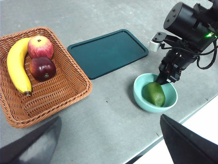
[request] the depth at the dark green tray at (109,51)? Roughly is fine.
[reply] ~545 mm
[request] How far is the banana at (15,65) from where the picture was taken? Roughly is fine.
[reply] ~403 mm
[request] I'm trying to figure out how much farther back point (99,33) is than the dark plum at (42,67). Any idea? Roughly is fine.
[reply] ~201 mm
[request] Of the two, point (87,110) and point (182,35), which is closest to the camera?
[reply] point (182,35)
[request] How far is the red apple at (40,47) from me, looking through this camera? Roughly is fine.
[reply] ~420 mm
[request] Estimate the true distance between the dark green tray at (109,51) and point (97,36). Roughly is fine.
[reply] ~92 mm
